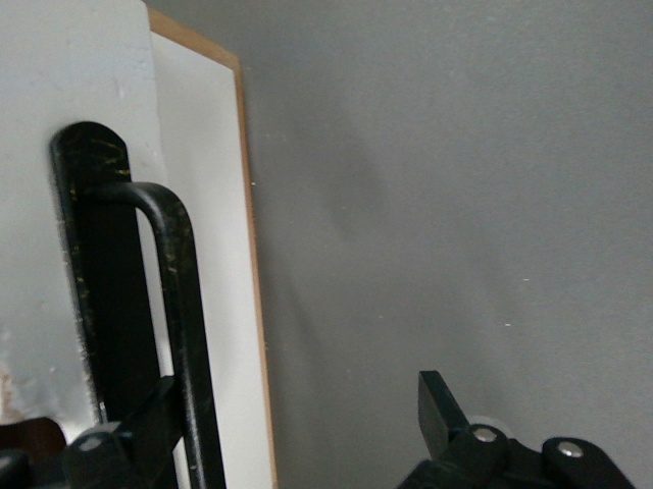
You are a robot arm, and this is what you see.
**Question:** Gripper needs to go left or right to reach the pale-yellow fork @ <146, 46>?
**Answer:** Can't see any pale-yellow fork.

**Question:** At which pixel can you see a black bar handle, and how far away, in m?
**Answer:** <173, 305>, 0.124 meters

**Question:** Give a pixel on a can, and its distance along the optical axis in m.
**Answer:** Not in frame.

